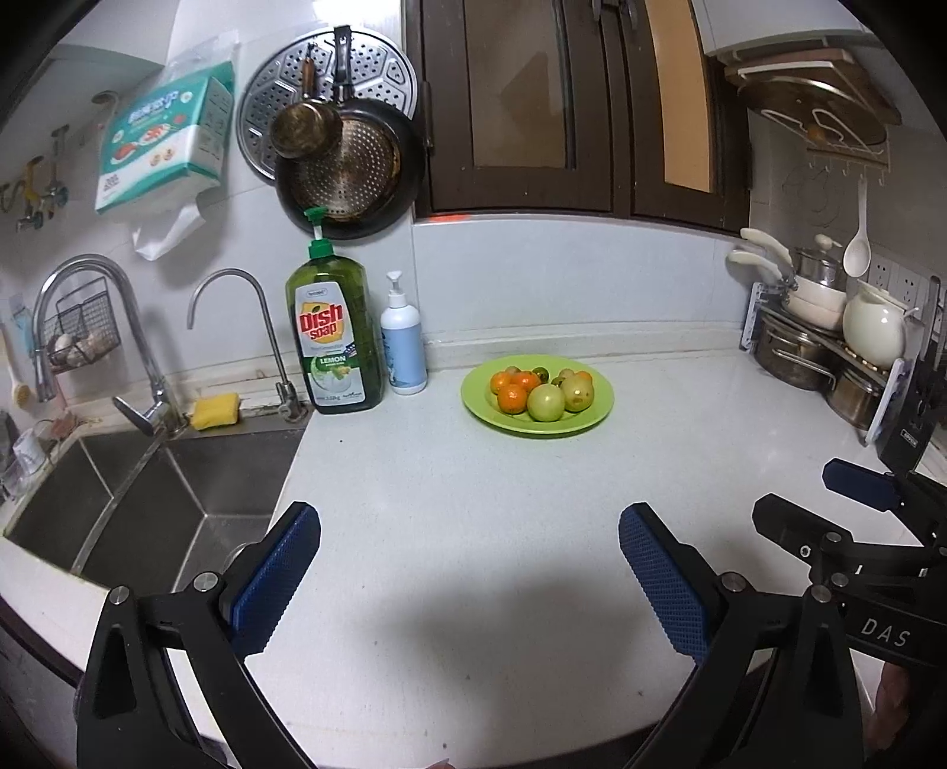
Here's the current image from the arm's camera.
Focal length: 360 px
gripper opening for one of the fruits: 47 mm
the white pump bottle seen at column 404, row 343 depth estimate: 512 mm
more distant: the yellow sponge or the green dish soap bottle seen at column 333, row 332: the yellow sponge
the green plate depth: 474 mm
